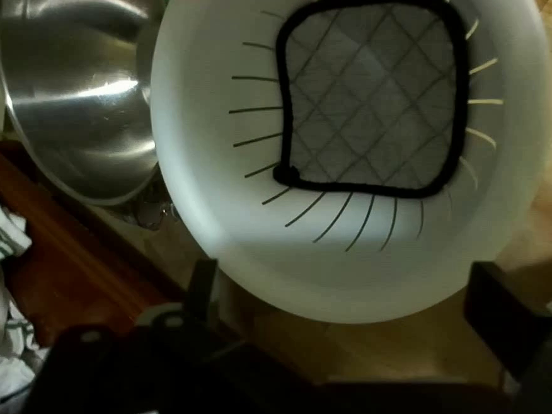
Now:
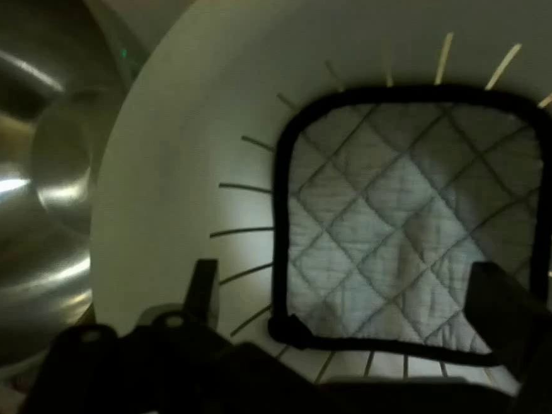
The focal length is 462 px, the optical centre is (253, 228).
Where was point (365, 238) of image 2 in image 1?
[342, 111]
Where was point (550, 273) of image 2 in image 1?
[466, 129]
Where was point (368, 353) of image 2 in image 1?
[348, 194]
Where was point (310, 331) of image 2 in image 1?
[305, 177]
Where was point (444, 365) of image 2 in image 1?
[397, 200]
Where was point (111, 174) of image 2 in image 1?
[156, 74]
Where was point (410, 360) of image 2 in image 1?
[376, 197]
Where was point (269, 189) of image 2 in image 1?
[275, 79]
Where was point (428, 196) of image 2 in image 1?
[382, 77]
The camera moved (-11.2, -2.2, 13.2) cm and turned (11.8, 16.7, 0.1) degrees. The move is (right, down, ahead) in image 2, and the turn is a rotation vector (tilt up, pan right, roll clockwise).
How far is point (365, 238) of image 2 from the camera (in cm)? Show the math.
Same point in image 1: (342, 111)
Lens distortion: small
With the camera's turn undone = (342, 111) rotated by (-11.8, -16.7, -0.1) degrees = (205, 210)
Parallax in x = 205 − 365 = -160 px
Pixels from centre = 205 − 253 = -48 px
Depth = (focal length × move right − pixels from centre × move ahead) ÷ parallax = (462 × (-11.2) − (-48) × 13.2) ÷ (-160) = (-5174.4 − (-633.6)) ÷ (-160) = -4540.8 ÷ (-160) = 28.4 cm
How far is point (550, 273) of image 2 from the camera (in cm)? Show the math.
Same point in image 1: (466, 129)
Lens distortion: small
With the camera's turn undone = (466, 129) rotated by (-11.8, -16.7, -0.1) degrees = (315, 230)
Parallax in x = 315 − 550 = -235 px
Pixels from centre = 315 − 253 = 62 px
Depth = (focal length × move right − pixels from centre × move ahead) ÷ parallax = (462 × (-11.2) − 62 × 13.2) ÷ (-235) = (-5174.4 − 818.4) ÷ (-235) = -5992.8 ÷ (-235) = 25.5 cm
